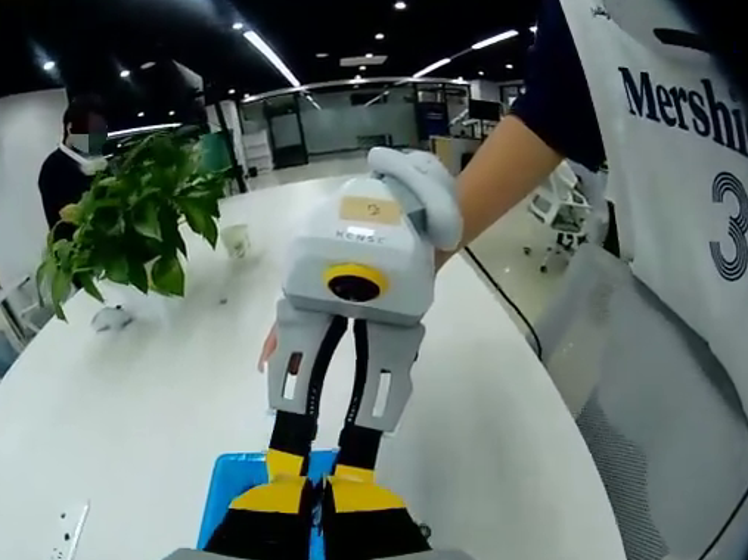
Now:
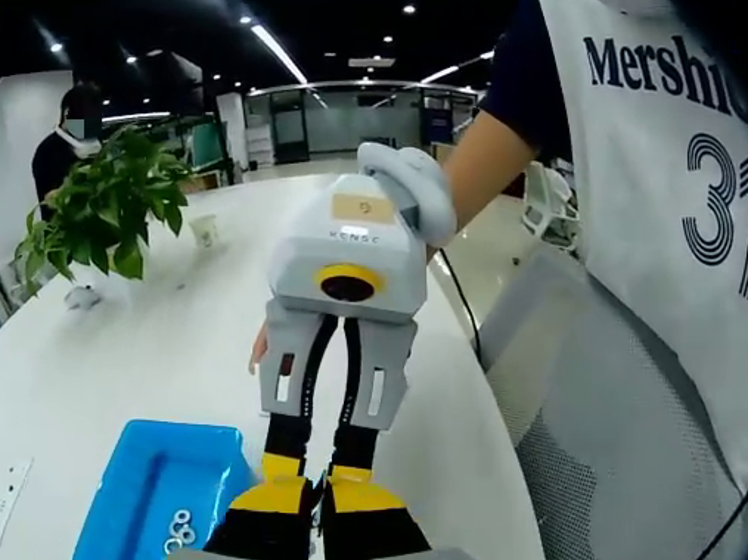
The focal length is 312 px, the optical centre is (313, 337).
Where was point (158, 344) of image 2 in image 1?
[213, 363]
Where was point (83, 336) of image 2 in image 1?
[117, 359]
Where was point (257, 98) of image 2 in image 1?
[251, 104]
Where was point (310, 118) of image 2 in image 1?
[306, 121]
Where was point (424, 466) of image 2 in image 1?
[510, 460]
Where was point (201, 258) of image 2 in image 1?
[235, 270]
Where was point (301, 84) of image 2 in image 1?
[294, 87]
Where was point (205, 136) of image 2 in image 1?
[213, 144]
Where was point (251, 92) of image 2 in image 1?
[245, 98]
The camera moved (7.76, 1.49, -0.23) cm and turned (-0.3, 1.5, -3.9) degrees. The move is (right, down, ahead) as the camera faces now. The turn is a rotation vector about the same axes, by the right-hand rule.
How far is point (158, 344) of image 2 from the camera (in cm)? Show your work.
Match in image 1: (213, 363)
Lens distortion: too large to triangulate
Estimated depth ≈ 43.5 cm
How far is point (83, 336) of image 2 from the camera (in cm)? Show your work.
Match in image 1: (117, 359)
Lens distortion: too large to triangulate
Estimated depth ≈ 48.1 cm
